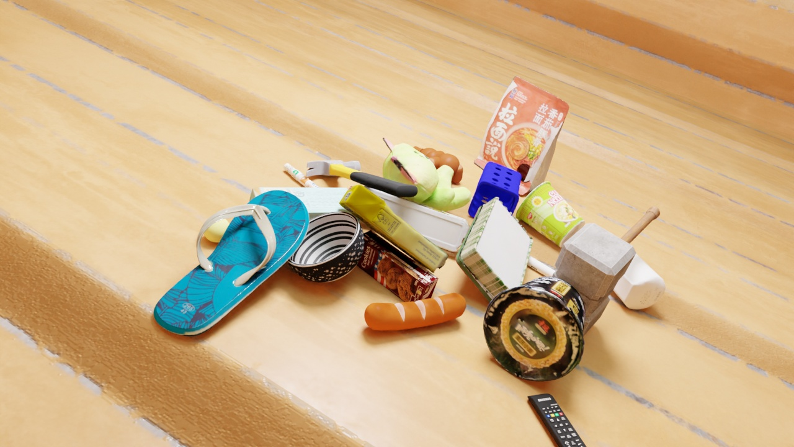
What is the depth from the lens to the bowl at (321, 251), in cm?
85.5
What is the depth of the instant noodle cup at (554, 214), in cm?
113.5
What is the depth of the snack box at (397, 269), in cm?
88.6
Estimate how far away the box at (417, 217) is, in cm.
100.9
